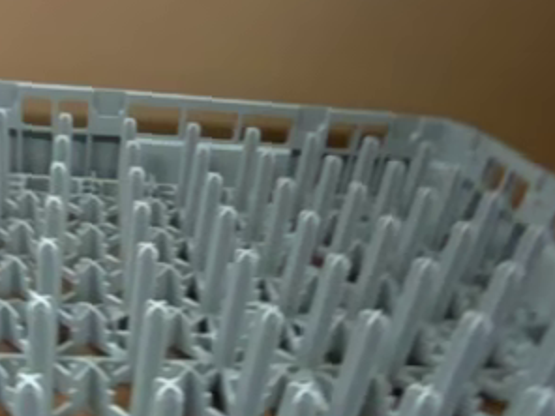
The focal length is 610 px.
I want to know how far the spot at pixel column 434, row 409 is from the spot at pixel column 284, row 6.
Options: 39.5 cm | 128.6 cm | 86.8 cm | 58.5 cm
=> 39.5 cm
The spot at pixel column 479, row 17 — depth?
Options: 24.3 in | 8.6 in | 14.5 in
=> 24.3 in
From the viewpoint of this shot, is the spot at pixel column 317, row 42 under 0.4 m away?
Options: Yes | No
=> No
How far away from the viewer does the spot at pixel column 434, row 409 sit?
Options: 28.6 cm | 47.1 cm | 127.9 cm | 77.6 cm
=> 28.6 cm
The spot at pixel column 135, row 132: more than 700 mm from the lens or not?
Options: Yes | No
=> No
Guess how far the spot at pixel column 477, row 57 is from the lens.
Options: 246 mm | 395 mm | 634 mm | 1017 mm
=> 634 mm
